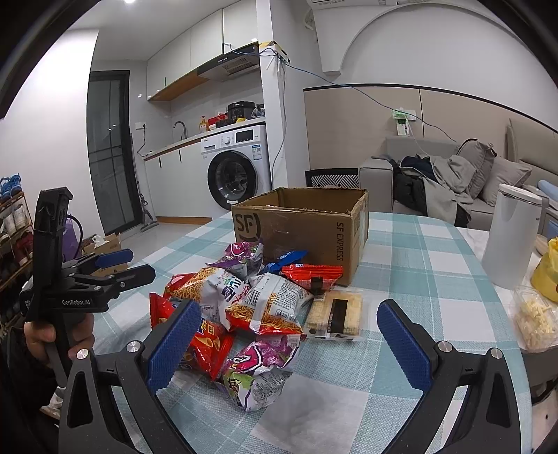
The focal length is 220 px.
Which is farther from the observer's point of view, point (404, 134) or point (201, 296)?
point (404, 134)

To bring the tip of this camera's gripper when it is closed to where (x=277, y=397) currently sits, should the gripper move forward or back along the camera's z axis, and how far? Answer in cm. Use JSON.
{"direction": "forward", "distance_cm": 3.2}

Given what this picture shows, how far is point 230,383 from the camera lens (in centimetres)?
13.0

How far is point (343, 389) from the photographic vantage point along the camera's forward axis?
167 millimetres

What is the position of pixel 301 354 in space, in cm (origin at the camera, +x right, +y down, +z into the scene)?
(1.3, 12.3, 21.3)

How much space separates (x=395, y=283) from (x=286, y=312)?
0.20 m

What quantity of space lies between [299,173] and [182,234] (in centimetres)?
140.4

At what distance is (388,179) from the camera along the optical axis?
126.3cm

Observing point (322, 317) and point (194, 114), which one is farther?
point (194, 114)

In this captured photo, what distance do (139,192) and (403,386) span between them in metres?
3.22

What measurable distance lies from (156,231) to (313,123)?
225.7 centimetres

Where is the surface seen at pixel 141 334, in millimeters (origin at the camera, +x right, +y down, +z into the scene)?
(-216, 135, 238)

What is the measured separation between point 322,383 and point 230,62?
8.135 ft

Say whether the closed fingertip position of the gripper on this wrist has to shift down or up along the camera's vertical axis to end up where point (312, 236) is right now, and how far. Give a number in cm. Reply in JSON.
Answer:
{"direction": "up", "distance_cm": 4.4}

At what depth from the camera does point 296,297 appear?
23.5 cm

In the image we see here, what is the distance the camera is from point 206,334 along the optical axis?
0.19 metres

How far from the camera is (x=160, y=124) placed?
236.6cm

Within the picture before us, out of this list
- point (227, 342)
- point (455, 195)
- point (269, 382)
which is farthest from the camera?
point (455, 195)

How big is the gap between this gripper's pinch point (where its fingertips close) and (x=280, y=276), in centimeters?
12.9

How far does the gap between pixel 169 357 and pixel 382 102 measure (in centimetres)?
234.3

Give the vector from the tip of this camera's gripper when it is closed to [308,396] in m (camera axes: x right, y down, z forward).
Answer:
(0.017, 0.110, 0.035)

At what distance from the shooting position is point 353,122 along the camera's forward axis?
1862 millimetres

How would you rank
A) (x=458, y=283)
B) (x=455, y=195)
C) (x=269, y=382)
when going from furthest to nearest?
1. (x=455, y=195)
2. (x=458, y=283)
3. (x=269, y=382)

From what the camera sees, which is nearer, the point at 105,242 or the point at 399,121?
the point at 105,242

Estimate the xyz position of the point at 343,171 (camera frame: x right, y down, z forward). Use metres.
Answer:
(0.577, -0.752, 2.155)

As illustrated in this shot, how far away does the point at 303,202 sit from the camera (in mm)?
468

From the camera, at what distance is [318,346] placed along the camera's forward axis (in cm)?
22.1
